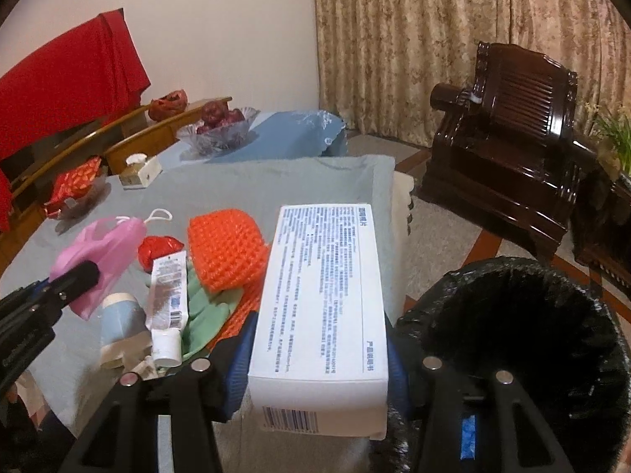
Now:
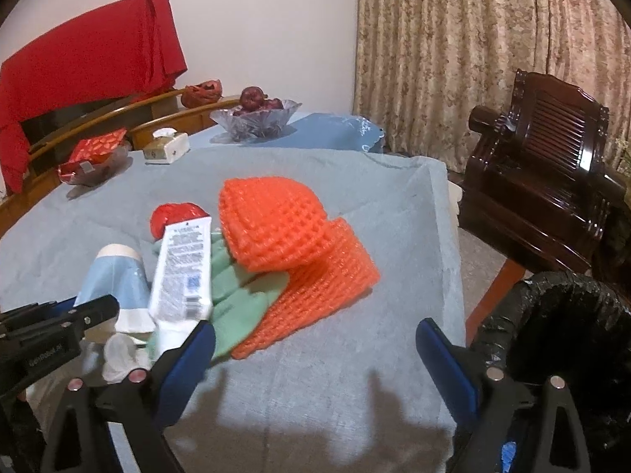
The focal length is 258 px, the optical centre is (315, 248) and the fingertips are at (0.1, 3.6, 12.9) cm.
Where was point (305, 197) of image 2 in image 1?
[247, 229]
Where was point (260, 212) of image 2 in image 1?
[215, 246]
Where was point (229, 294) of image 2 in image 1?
[202, 309]
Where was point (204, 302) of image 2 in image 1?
[183, 315]
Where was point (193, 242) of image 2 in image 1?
[174, 272]
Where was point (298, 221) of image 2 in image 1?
[241, 250]
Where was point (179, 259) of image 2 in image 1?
[165, 285]
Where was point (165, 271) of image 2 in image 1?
[155, 295]
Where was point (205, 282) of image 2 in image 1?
[183, 301]
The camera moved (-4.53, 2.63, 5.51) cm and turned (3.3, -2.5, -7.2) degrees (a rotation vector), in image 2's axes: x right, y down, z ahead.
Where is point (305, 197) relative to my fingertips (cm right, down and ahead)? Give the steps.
In image 1: (247, 229)
Lens distortion: small
Without the rotation = (247, 229) rotated by (-3.3, 2.5, 7.2) degrees = (261, 236)
Parallax in x = 261 − 305 = -44 px
Pixels from centre = 261 − 315 = -54 px
Depth = (focal length × move right − pixels from centre × move ahead) / parallax = (258 × (-4.53) − (-54) × 5.51) / (-44) = (-1168.74 − (-297.54)) / (-44) = -871.2 / (-44) = 19.8 cm
Right of the camera = (x − centre x) × depth / focal length = (305 − 315) × 19.8 / 258 = -0.8 cm
Down from the camera = (y − centre y) × depth / focal length = (197 − 248) × 19.8 / 258 = -3.9 cm
From the fingertips = (right, down, depth) − fingertips = (-0.8, -3.9, 19.8) − (0.1, 3.6, 12.9) = (-0.9, -7.5, 6.9) cm
Is that point where the fingertips would close? no
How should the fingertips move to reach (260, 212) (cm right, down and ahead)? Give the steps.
In image 1: (215, 246)
Lens distortion: small
Without the rotation = (215, 246) rotated by (-3.3, 2.5, 7.2) degrees = (228, 249)
Parallax in y = 249 − 212 = 37 px
Pixels from centre = 249 − 248 = 1 px
Depth = (focal length × move down − pixels from centre × move ahead) / parallax = (258 × 2.63 − 1 × 5.51) / 37 = (678.54 − 5.51) / 37 = 673.03 / 37 = 18.2 cm
Right of the camera = (x − centre x) × depth / focal length = (260 − 315) × 18.2 / 258 = -3.9 cm
Down from the camera = (y − centre y) × depth / focal length = (212 − 248) × 18.2 / 258 = -2.5 cm
From the fingertips = (right, down, depth) − fingertips = (-3.9, -2.5, 18.2) − (0.1, 3.6, 12.9) = (-4.0, -6.1, 5.3) cm
Is that point where the fingertips would close? no
